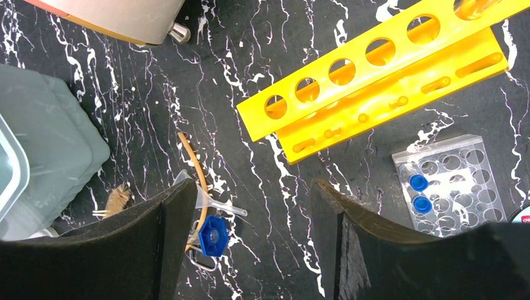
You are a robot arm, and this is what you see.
To find the blue-capped tube in a copy of this photo rotated 180 degrees, should you look on the right or left?
Answer:
left
Suppose someone pokes the blue-capped tube so it slides right in the picture; does it go toward the centre or away from the centre of the frame?
Answer:
away from the centre
